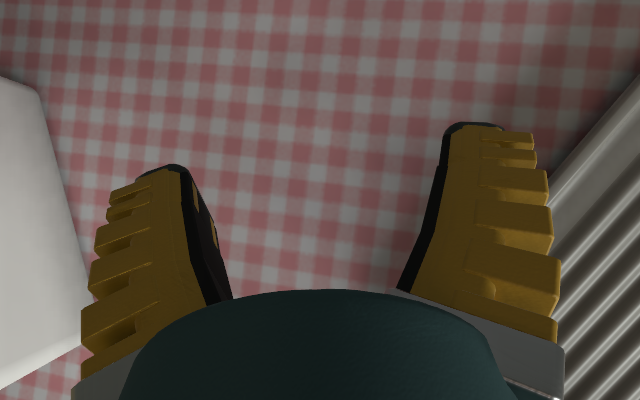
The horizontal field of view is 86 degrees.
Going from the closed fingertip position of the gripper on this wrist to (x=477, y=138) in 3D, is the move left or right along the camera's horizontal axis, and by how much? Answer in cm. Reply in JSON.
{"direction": "right", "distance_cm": 4.6}

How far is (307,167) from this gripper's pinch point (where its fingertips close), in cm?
13.4

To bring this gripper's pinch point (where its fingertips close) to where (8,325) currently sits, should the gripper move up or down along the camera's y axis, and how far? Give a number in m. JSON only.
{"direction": "down", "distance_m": 0.080}

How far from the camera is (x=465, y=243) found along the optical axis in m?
0.070

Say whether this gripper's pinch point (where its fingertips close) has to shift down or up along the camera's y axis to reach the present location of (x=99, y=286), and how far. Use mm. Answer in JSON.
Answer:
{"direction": "down", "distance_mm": 22}

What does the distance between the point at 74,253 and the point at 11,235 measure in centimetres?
4.9

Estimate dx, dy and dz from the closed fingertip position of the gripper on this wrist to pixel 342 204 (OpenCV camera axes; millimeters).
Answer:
(17, 6, 128)

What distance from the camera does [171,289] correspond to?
0.073 metres

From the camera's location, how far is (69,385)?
11.22 inches

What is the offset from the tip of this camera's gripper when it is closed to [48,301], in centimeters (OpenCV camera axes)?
(-19.0, 7.4, 12.3)

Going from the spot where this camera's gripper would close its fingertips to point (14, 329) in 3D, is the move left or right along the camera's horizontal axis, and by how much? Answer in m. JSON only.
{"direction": "left", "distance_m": 0.191}

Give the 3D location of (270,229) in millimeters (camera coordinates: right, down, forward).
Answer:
(-37, 22, 255)

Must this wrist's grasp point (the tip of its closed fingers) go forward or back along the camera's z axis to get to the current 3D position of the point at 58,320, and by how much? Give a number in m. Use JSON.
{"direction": "forward", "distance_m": 0.126}

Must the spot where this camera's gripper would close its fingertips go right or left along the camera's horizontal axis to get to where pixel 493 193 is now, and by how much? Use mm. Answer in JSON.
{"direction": "right", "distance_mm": 41}

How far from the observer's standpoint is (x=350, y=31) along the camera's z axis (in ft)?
0.801

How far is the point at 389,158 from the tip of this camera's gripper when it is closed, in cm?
13.5

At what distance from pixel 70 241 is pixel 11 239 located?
1.78 inches

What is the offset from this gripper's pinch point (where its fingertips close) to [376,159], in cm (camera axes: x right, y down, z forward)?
(4.1, -2.6, 12.4)

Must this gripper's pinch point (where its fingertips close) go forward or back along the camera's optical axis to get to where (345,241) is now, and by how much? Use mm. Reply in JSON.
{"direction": "forward", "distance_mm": 128}

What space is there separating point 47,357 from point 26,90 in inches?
8.08
